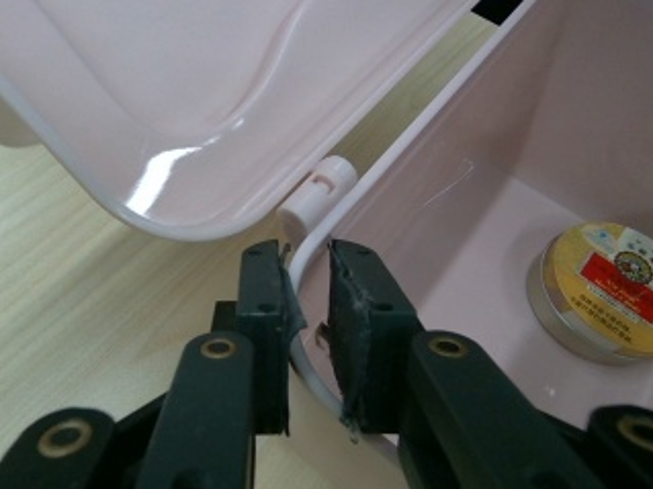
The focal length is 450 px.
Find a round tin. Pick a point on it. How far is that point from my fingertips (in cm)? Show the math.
Where the fingertips would meet: pixel (308, 275), depth ≈ 11.4 cm
Round tin: pixel (615, 301), depth ≈ 20.8 cm
Ahead = object depth - fingertip depth = 20.8 - 11.4 = 9.4 cm
Right of the fingertips ≈ 15.3 cm
Down from the fingertips ≈ 1.9 cm
Total distance = √(ahead² + right² + down²) = √(9.4² + 15.3² + 1.9²) = 18.1 cm
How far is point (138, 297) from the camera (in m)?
0.222
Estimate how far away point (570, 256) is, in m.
0.219
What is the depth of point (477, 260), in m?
0.239
